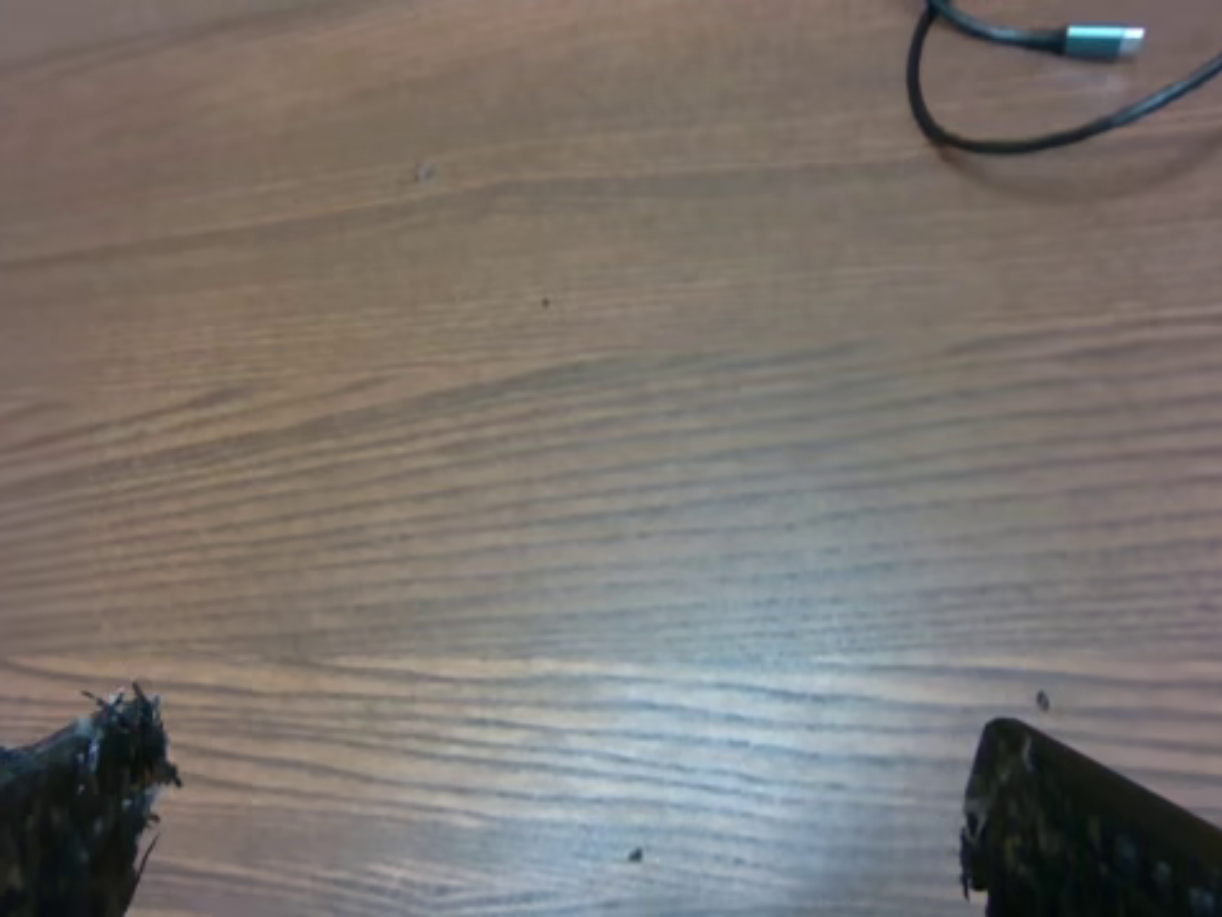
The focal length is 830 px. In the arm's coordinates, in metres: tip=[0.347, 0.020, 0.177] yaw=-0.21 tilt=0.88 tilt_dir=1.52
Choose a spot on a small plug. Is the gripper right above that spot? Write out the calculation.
Small plug: pixel (1095, 42)
Going straight down, the gripper lands at: (681, 811)
Offset right in the image ≈ 0.191 m
Offset up in the image ≈ 0.298 m
Image right, in the arm's axes = (cos(yaw), sin(yaw)) = (cos(-0.21), sin(-0.21)) = (0.978, -0.208)
Image up, in the arm's axes = (-sin(yaw), cos(yaw)) = (0.208, 0.978)
Move = offset right × image right + offset up × image up = 0.191 × (0.978, -0.208) + 0.298 × (0.208, 0.978) = (0.249, 0.252) m
New position = tip + move = (0.347, 0.020) + (0.249, 0.252) = (0.596, 0.272) m
Length of the move = √(0.249² + 0.252²) = 0.354 m
Lined up (within 0.02 m)? 0.354 ≥ 0.02, so no
